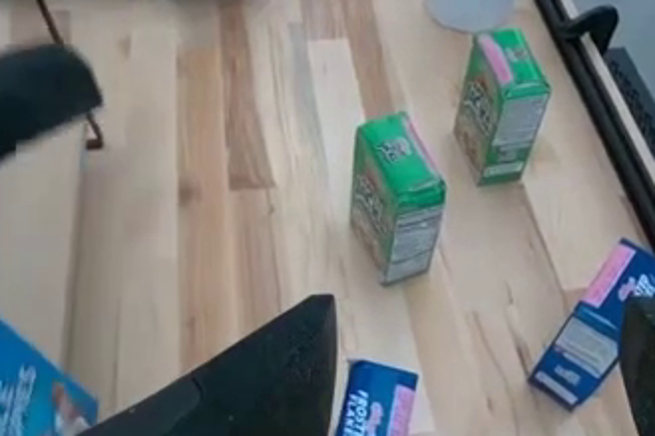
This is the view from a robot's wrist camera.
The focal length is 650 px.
To get the blue cereal box at <634, 277> onto the green cereal box at <399, 184>, is the required image direction down or up?
Answer: up
Which horizontal direction must the blue cereal box at <634, 277> itself travel to be centred in the picture?
Answer: left
Seen in this image, does the gripper lie right or left of the green cereal box at <399, 184>?
Answer: right
Suppose the gripper extends 60cm forward. Do the fingertips end up beyond the point level with the blue cereal box at <634, 277>? Write 1 for yes and 0 for no.
Answer: 1
